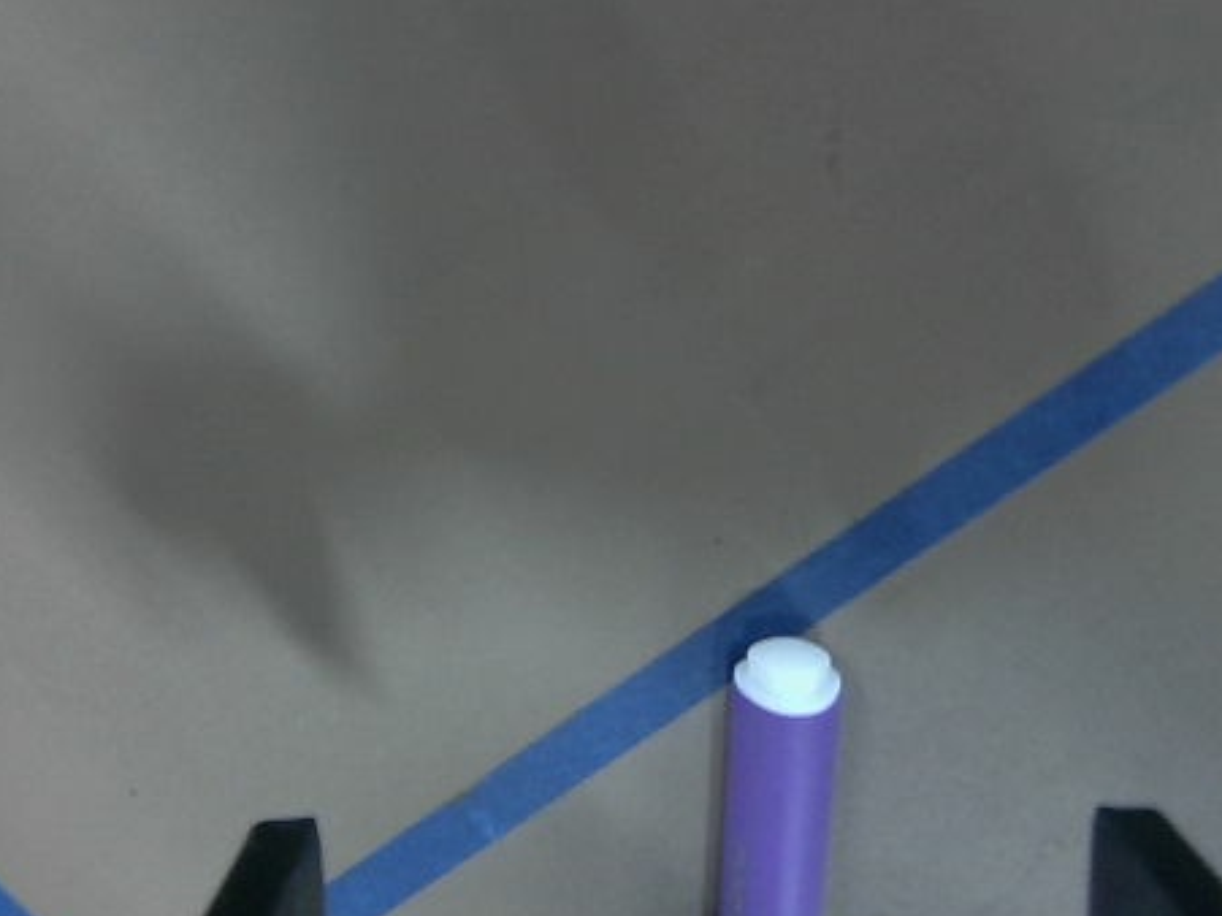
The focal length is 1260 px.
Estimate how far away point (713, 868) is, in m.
0.196
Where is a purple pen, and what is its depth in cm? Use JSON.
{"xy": [784, 735], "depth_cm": 17.6}
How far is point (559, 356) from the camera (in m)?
0.173
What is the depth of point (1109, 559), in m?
0.183
